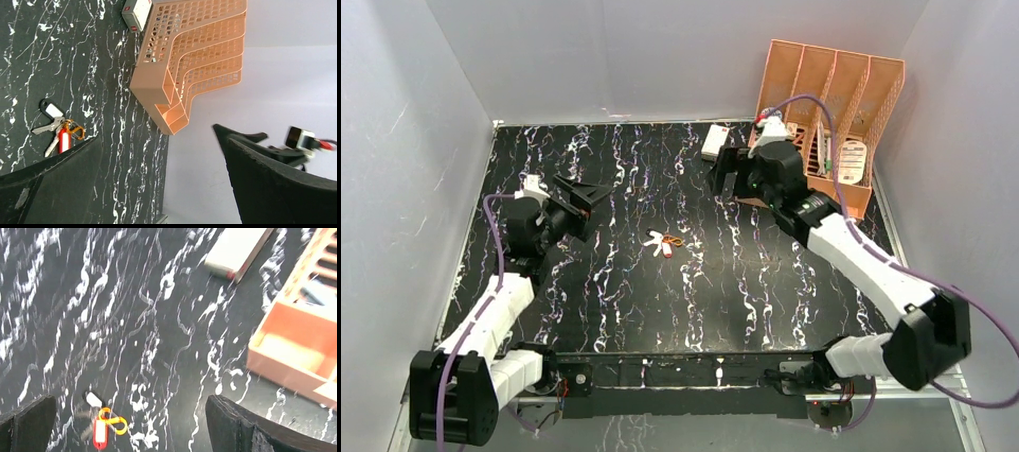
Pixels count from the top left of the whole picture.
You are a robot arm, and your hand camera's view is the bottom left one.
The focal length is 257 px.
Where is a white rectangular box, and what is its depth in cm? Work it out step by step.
Location: (242, 241)
Endpoints: (224, 229), (259, 251)
Size in pixels = √((259 - 224)² + (251 - 229)²) = 41 px
Real size ≈ 6.1 cm
Depth = focal length × real size / size in pixels = 257 × 6.1 / 41 = 38.2 cm
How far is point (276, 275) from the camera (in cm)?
37.5
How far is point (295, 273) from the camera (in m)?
0.29
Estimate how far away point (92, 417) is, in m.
0.41
